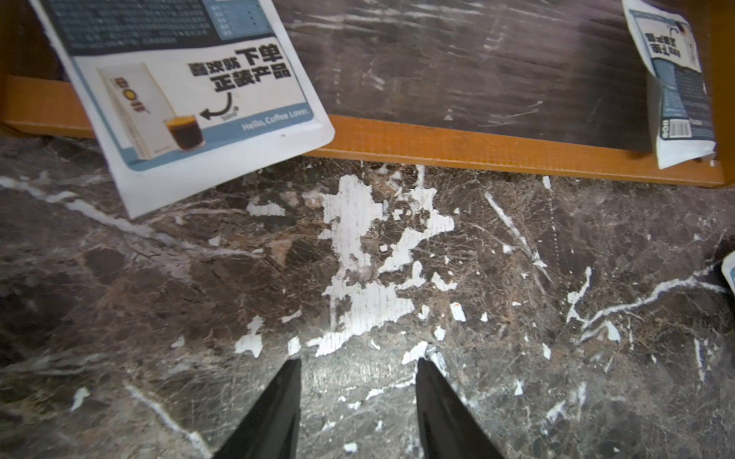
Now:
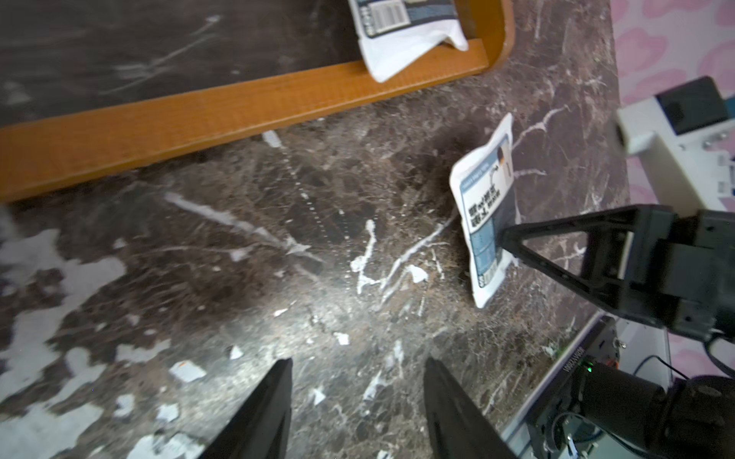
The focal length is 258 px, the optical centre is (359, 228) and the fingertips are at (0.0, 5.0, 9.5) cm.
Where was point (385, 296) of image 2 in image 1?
[584, 336]
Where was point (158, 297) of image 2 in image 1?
[461, 253]
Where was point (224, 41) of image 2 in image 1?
[540, 115]
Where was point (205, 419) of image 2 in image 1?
[454, 353]
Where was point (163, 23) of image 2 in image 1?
[516, 98]
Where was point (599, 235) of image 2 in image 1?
out of view
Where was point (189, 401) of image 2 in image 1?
[451, 333]
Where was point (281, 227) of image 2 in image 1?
[534, 242]
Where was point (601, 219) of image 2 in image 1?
out of view
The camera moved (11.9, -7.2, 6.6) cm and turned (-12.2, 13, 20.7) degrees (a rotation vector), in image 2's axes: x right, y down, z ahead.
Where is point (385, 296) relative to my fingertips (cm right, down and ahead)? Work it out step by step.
In image 1: (584, 336)
Lens distortion: small
Corrected for the turn = (584, 336) rotated by (12.2, -13, -20.7) degrees = (502, 205)
Parallax in x = 502 - 385 = 117 px
Pixels from centre = 502 - 359 = 143 px
Depth = (focal length * move right - pixels from centre * move ahead) / parallax = (258 * 11.9 - 143 * 6.6) / 117 = (3070.2 - 943.8) / 117 = 2126.4 / 117 = 18.2 cm
Right of the camera ≈ 1.9 cm
Down from the camera ≈ 4.5 cm
Offset = (right, down, depth) - fingertips = (1.9, 4.5, 18.2) - (0.0, 5.0, 9.5) = (1.9, -0.5, 8.7) cm
Between the fingers? no
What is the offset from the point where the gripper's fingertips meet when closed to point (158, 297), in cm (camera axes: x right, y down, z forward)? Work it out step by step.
In image 1: (461, 253)
Lens distortion: small
Corrected for the turn = (461, 253) rotated by (12.2, -13, -20.7) degrees = (392, 173)
Parallax in x = 392 - 158 = 234 px
Pixels from centre = 392 - 359 = 33 px
Depth = (focal length * move right - pixels from centre * move ahead) / parallax = (258 * 11.9 - 33 * 6.6) / 234 = (3070.2 - 217.8) / 234 = 2852.4 / 234 = 12.2 cm
Right of the camera ≈ -9.5 cm
Down from the camera ≈ 3.1 cm
Offset = (right, down, depth) - fingertips = (-9.5, 3.1, 12.2) - (0.0, 5.0, 9.5) = (-9.5, -1.9, 2.7) cm
Between the fingers? no
